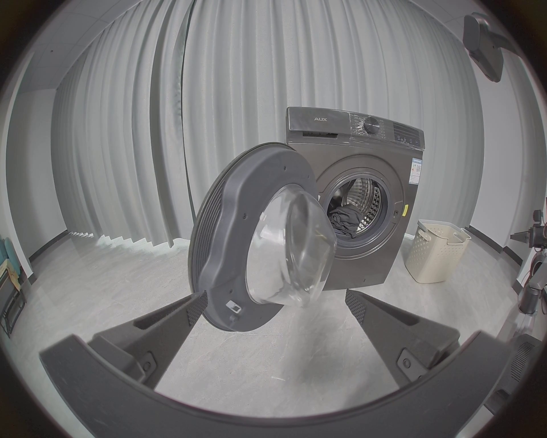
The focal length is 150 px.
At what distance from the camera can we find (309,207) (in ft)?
1.065

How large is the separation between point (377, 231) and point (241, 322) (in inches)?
26.05

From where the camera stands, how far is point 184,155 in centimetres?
97.3

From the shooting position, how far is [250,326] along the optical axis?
11.16 inches

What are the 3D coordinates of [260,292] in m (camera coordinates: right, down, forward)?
(-0.022, 0.137, 0.260)

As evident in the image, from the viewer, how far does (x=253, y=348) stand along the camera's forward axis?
487mm

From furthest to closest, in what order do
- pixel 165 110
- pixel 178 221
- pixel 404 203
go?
pixel 178 221 → pixel 165 110 → pixel 404 203

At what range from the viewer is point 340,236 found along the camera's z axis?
0.671 metres

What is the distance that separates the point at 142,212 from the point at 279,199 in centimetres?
132.6

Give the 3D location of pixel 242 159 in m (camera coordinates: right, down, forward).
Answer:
(-0.047, -0.092, 0.217)

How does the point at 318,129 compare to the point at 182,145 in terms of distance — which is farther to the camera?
the point at 182,145

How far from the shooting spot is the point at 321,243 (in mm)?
319

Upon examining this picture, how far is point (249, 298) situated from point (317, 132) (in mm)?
512

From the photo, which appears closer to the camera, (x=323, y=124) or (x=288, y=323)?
(x=323, y=124)

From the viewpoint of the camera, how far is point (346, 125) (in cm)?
42.3

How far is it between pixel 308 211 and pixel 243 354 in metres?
0.610

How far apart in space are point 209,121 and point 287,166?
974mm

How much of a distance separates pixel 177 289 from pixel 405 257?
1.660 metres

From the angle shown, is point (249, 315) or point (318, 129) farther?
point (318, 129)

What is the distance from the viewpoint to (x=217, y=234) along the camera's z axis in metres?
0.201

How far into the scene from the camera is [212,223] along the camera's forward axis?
0.648ft

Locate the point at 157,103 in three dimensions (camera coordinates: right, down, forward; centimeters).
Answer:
(-84.1, -84.5, 73.8)

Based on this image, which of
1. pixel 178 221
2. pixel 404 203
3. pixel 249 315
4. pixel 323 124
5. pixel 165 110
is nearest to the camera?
pixel 249 315
